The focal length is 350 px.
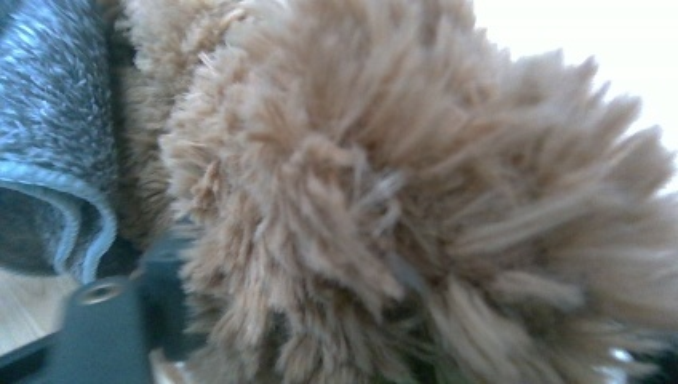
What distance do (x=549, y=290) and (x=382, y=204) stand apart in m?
0.032

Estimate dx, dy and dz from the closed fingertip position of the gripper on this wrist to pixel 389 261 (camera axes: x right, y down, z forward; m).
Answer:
(0.000, 0.006, -0.049)

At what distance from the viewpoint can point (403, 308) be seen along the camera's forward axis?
0.213 ft

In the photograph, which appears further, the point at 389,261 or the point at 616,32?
the point at 616,32

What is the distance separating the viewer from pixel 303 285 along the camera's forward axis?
0.066m

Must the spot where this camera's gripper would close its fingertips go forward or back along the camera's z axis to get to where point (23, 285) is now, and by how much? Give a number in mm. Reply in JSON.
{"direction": "forward", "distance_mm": 137}

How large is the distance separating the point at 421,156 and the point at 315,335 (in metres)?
0.039

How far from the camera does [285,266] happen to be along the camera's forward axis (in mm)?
66

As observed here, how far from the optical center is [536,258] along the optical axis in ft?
0.209

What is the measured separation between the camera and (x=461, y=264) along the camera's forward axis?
0.206ft

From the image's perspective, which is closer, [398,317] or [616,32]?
[398,317]

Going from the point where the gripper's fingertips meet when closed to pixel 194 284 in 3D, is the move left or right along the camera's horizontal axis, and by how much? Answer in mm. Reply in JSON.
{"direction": "left", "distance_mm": 39}

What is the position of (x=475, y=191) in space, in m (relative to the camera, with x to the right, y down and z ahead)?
(0.026, 0.000, 0.064)

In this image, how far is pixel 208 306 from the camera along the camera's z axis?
0.073m

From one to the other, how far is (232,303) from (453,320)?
0.043 meters

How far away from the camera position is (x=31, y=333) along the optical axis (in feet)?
0.716

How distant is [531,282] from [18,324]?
11.98 inches

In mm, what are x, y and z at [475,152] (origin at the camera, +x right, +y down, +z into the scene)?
(26, -7, 64)

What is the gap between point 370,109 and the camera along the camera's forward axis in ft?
0.231

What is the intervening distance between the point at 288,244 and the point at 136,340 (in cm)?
3.2

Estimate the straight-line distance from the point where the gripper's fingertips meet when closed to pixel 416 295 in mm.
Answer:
51

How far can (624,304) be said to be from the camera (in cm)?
6.1

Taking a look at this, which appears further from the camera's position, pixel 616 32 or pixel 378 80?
pixel 616 32

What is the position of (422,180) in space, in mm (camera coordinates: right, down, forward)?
(16, -2, 65)

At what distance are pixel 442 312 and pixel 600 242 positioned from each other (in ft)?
0.103
